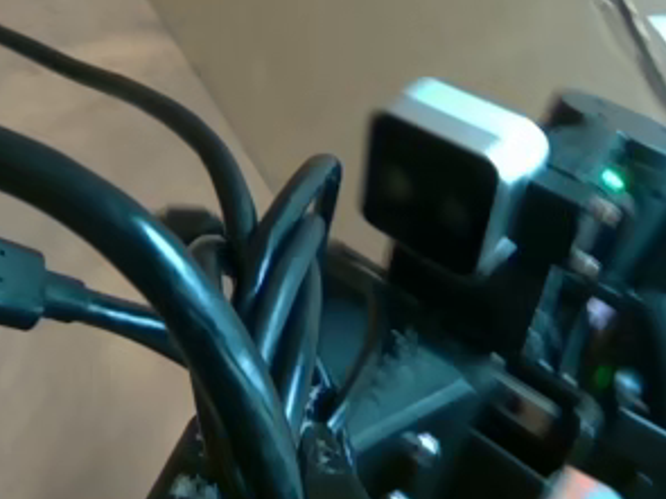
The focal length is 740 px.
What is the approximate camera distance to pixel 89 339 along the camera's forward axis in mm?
552

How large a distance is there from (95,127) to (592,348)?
51.1 centimetres

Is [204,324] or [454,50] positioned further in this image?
[454,50]

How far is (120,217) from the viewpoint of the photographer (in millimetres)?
71

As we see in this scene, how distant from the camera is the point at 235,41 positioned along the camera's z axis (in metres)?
0.832

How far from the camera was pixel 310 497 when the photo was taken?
0.242 feet

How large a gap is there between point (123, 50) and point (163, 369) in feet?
1.127

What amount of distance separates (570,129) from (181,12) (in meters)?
0.685

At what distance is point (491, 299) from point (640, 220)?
74 mm

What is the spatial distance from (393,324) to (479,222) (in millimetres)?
46

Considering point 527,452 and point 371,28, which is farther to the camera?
point 371,28

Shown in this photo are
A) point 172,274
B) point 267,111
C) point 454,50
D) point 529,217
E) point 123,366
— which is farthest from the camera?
point 267,111

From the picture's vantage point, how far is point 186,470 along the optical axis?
77mm

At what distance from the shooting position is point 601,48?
2.465ft

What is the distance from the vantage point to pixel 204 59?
2.794ft

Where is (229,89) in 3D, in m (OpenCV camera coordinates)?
(-0.125, -0.192, 0.861)

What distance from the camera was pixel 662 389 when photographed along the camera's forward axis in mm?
267

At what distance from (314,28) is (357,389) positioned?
665 mm

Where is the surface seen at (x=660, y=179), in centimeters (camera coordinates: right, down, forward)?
(10.8, -2.4, 25.1)

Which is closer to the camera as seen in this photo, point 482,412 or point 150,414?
point 482,412

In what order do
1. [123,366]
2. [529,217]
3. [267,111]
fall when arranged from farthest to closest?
[267,111], [123,366], [529,217]

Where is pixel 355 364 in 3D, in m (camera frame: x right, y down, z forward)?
(0.006, 0.032, 0.212)

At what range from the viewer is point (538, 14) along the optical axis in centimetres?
74.9
